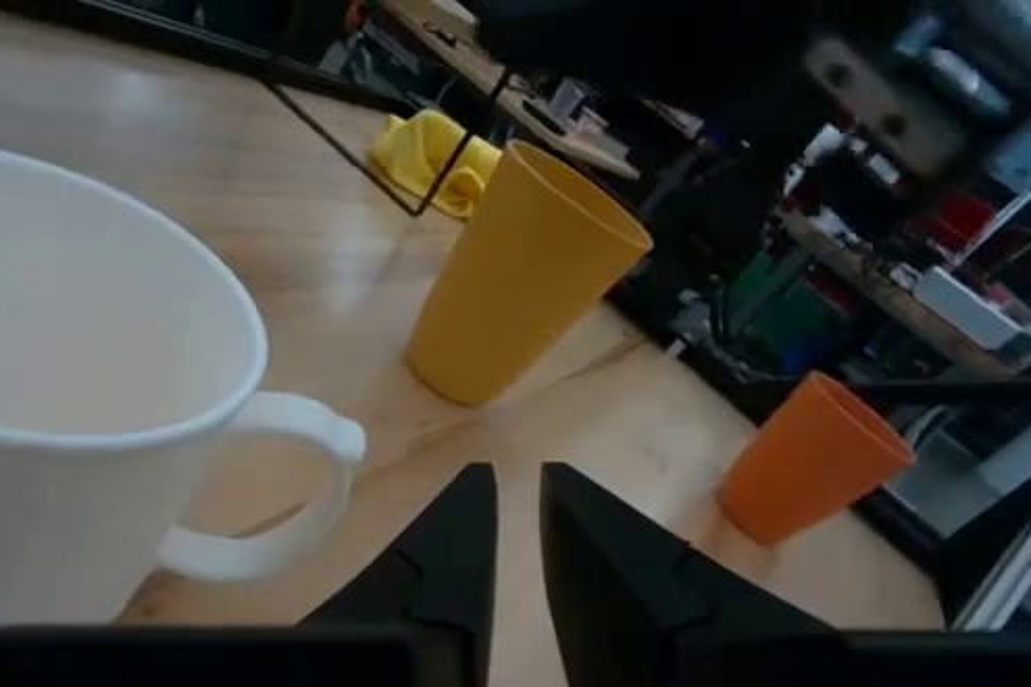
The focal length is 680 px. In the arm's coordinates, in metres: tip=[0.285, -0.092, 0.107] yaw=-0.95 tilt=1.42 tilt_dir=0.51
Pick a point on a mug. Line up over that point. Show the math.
Mug: at (28, 332)
Going straight down, the gripper lands: below the image
Error right in the image ≈ -0.092 m
Error up in the image ≈ 0.059 m
Image right, in the arm's axes = (cos(yaw), sin(yaw)) = (cos(-0.95), sin(-0.95)) = (0.582, -0.813)
Image up, in the arm's axes = (-sin(yaw), cos(yaw)) = (0.813, 0.582)
Move = error right × image right + error up × image up = -0.092 × (0.582, -0.813) + 0.059 × (0.813, 0.582) = (-0.006, 0.109) m
New position = tip + move = (0.285, -0.092) + (-0.006, 0.109) = (0.279, 0.017) m
Distance to move = √((-0.006)² + 0.109²) = 0.109 m
Lined up before moving (within 0.02 m)? 0.109 ≥ 0.02, so no
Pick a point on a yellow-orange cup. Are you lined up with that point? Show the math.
Yellow-orange cup: at (550, 242)
Going straight down, the gripper lands: below the image
Error right in the image ≈ 0.039 m
Error up in the image ≈ 0.203 m
Image right, in the arm's axes = (cos(yaw), sin(yaw)) = (cos(-0.95), sin(-0.95)) = (0.582, -0.813)
Image up, in the arm's axes = (-sin(yaw), cos(yaw)) = (0.813, 0.582)
Move = error right × image right + error up × image up = 0.039 × (0.582, -0.813) + 0.203 × (0.813, 0.582) = (0.188, 0.086) m
New position = tip + move = (0.285, -0.092) + (0.188, 0.086) = (0.473, -0.006) m
Distance to move = √(0.188² + 0.086²) = 0.207 m
Lined up (within 0.02 m)? 0.207 ≥ 0.02, so no
